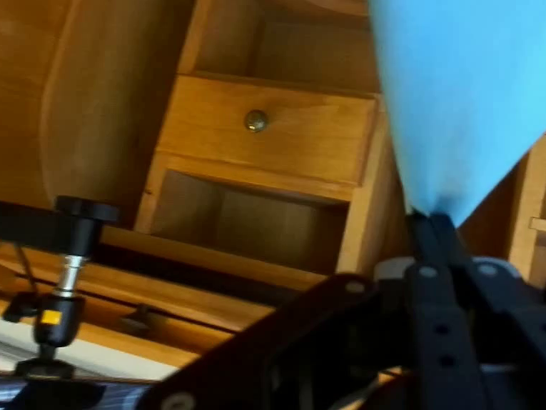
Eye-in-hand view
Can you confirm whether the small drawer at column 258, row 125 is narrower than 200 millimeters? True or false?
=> True.
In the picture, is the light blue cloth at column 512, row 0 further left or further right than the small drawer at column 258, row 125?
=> Right.
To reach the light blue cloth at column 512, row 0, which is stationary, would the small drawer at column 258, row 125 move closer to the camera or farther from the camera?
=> Closer.
